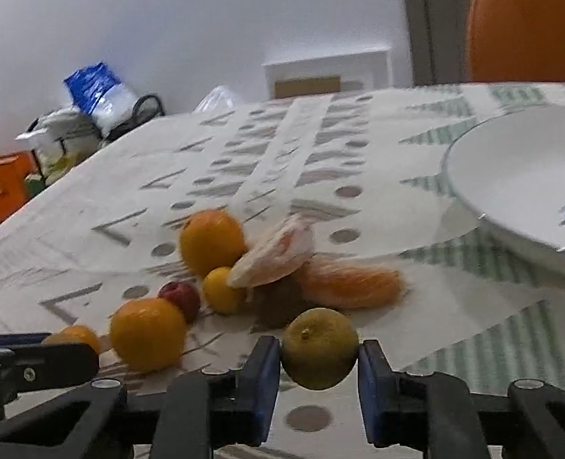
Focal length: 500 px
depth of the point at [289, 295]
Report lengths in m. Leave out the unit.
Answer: 0.25
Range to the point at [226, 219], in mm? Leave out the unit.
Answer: 298
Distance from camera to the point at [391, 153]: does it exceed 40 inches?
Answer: No.
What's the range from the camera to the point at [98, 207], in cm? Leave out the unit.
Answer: 43
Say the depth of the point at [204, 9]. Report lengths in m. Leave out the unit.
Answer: 1.76
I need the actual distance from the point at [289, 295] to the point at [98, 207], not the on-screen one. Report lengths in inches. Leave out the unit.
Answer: 10
